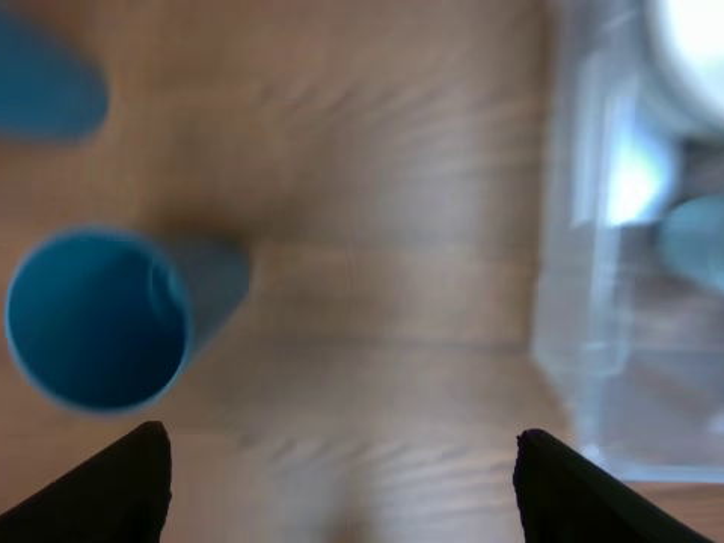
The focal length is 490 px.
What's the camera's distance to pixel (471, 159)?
37.7 cm

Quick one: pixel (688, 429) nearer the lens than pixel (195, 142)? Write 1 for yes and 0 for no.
1

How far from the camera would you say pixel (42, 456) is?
41.2 cm

